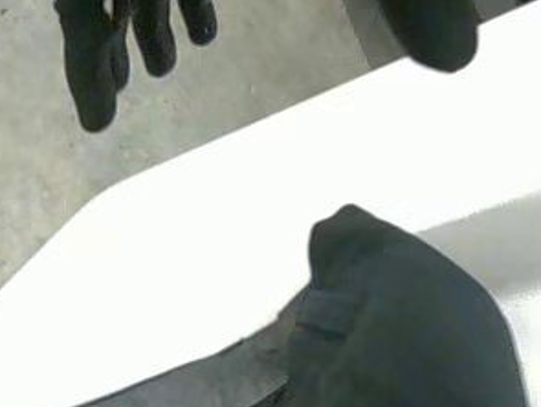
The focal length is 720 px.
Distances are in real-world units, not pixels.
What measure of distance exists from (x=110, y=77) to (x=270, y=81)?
106.6cm

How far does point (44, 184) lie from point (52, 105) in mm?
106

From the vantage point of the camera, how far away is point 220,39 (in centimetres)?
122.7

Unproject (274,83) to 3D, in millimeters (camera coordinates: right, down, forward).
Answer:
(8, -221, 1311)

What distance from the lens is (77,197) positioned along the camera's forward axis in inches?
35.97

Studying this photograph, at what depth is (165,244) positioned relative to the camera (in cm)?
61.9

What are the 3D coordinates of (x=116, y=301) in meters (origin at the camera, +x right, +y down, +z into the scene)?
(-0.114, 0.072, 0.570)

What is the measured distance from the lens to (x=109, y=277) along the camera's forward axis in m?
0.632

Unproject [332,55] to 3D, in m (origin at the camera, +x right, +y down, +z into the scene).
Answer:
(0.134, -0.317, 1.520)

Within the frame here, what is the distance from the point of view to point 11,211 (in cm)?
84.1

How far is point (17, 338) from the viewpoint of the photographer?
639 millimetres

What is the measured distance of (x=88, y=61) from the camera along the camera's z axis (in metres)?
0.242

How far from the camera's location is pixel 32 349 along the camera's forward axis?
591mm

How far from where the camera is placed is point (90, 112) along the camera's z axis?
0.256 metres
